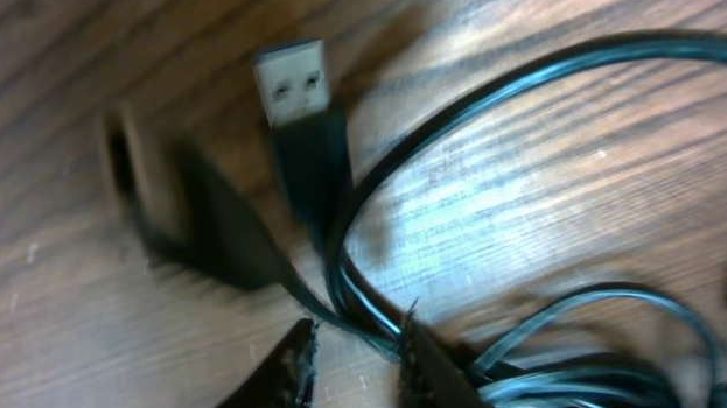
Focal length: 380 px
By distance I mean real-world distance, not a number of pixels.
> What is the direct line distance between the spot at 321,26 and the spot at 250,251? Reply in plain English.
The distance from the spot at 321,26 to the spot at 250,251 is 0.058 m.
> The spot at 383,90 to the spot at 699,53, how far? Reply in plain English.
The estimated distance from the spot at 699,53 to the spot at 383,90 is 0.072 m.
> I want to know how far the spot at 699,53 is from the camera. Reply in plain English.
The depth of the spot at 699,53 is 0.085 m.
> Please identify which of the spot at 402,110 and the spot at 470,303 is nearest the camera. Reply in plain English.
Of the spot at 402,110 and the spot at 470,303, the one in front from the camera's view is the spot at 402,110.
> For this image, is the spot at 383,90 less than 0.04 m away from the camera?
no
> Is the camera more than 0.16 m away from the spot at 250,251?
no
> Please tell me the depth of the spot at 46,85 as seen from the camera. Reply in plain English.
The spot at 46,85 lies at roughly 0.075 m from the camera.
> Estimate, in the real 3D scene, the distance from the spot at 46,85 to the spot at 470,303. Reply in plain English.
The direct distance between the spot at 46,85 and the spot at 470,303 works out to 0.120 m.
